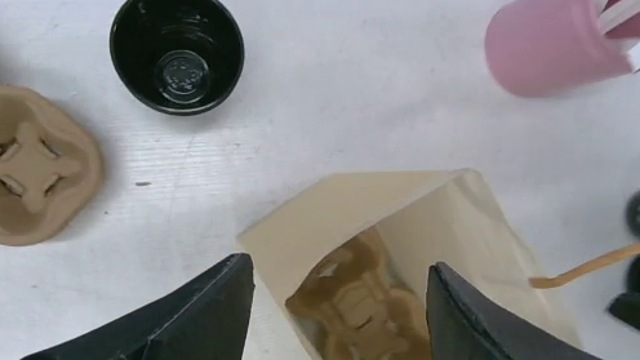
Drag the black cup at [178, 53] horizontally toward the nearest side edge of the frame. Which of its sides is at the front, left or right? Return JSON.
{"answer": "left"}
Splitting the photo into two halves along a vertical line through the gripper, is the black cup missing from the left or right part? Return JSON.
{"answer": "right"}
